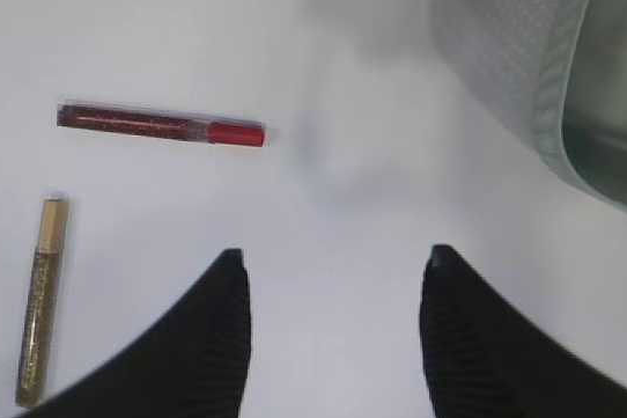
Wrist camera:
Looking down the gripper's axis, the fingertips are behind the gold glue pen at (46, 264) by 19.7 centimetres.
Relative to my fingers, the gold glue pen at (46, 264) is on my left.
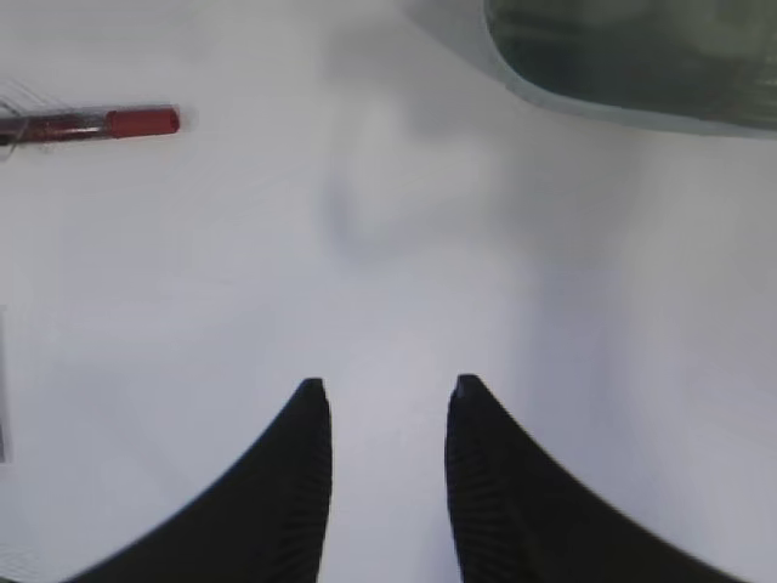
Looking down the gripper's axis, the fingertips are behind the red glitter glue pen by 21.1 centimetres.
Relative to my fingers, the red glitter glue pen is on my left.
